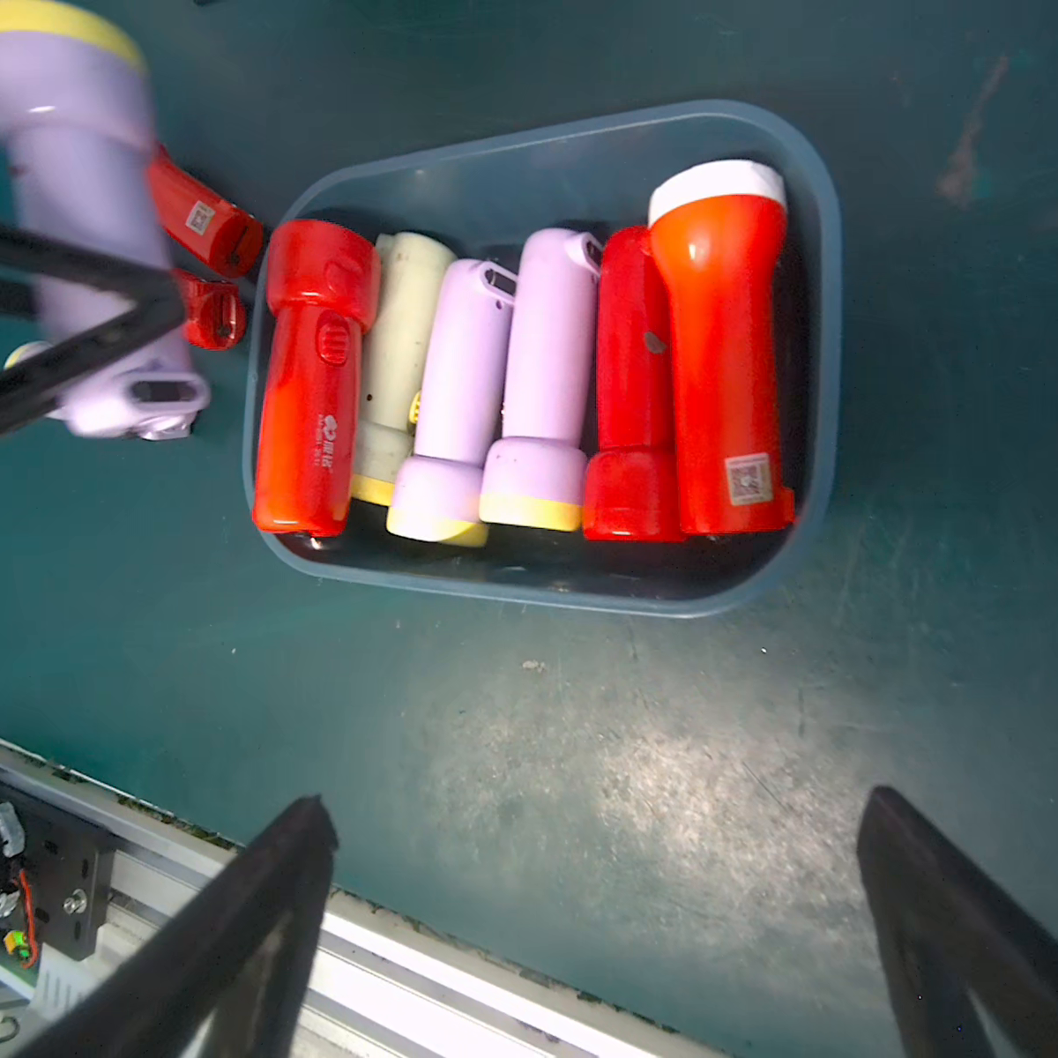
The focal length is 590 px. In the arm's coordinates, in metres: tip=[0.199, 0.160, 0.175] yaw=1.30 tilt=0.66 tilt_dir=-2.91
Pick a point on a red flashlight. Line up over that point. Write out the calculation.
Red flashlight: pixel (321, 262)
Spot straight below the gripper: (717, 674)
Gap right in the image ~ -0.148 m
Gap up in the image ~ 0.158 m
Image right, in the arm's axes = (cos(yaw), sin(yaw)) = (cos(1.30), sin(1.30)) = (0.267, 0.964)
Image up, in the arm's axes = (-sin(yaw), cos(yaw)) = (-0.964, 0.267)
Move = gap right * image right + gap up * image up = -0.148 * (0.267, 0.964) + 0.158 * (-0.964, 0.267) = (-0.192, -0.100) m
New position = tip + move = (0.199, 0.160) + (-0.192, -0.100) = (0.007, 0.060) m
Distance to move = sqrt((-0.192)**2 + (-0.100)**2) = 0.216 m
Already lined up (within 0.02 m)? 0.216 >= 0.02, so no
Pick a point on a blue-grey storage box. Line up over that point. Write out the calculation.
Blue-grey storage box: pixel (579, 174)
Spot straight below the gripper: (717, 674)
Gap right in the image ~ -0.042 m
Gap up in the image ~ 0.185 m
Image right, in the arm's axes = (cos(yaw), sin(yaw)) = (cos(1.30), sin(1.30)) = (0.267, 0.964)
Image up, in the arm's axes = (-sin(yaw), cos(yaw)) = (-0.964, 0.267)
Move = gap right * image right + gap up * image up = -0.042 * (0.267, 0.964) + 0.185 * (-0.964, 0.267) = (-0.190, 0.009) m
New position = tip + move = (0.199, 0.160) + (-0.190, 0.009) = (0.009, 0.169) m
Distance to move = sqrt((-0.190)**2 + 0.009**2) = 0.190 m
Already lined up (within 0.02 m)? 0.190 >= 0.02, so no
